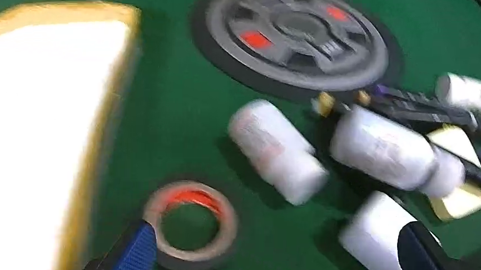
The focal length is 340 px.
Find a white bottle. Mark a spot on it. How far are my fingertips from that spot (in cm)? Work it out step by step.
Where the fingertips would meet: pixel (275, 217), depth ≈ 13.1 cm
White bottle: pixel (271, 143), depth ≈ 19.8 cm
Forward = object depth − fingertip depth = 19.8 − 13.1 = 6.7 cm
Right of the fingertips ≈ -0.3 cm
Down from the fingertips ≈ -2.6 cm
Straight-line distance = √(forward² + right² + down²) = √(6.7² + (-0.3)² + (-2.6)²) = 7.2 cm
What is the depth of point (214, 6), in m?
0.346
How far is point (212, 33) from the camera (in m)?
0.312
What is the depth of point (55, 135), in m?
0.199
